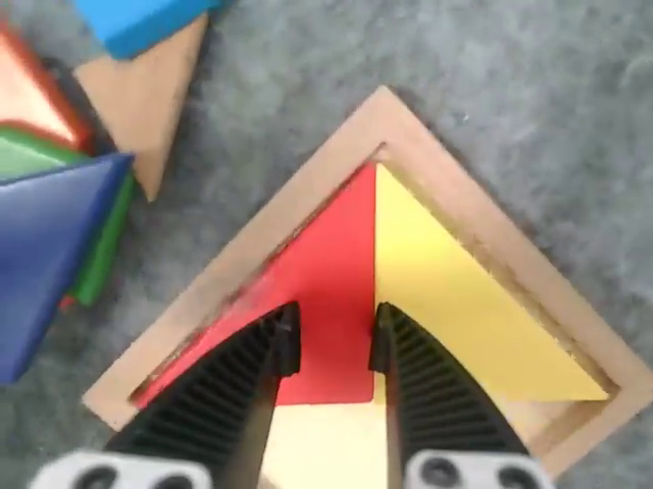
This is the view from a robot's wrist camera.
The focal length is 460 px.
Can you measure the point at (489, 382) to the point at (39, 281), in millimetres? Number only.
120

At what distance from the camera does the point at (545, 287) appear, in millimetres? Number only.
126

What is the distance between the camera and the point at (489, 382), in millimetres? Number only.
133

What is the true 3D distance from the point at (165, 378) to the point at (105, 151), in millimetres? Number only.
66

At what distance from the camera does the point at (105, 151) appear, in millimetres? Number only.
125

